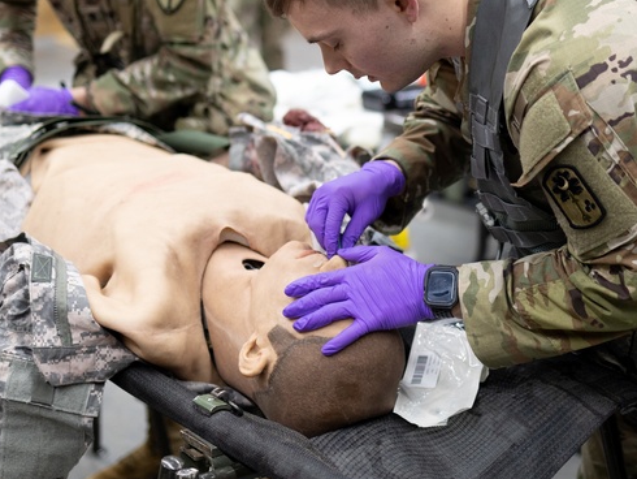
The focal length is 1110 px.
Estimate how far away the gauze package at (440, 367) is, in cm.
155.1
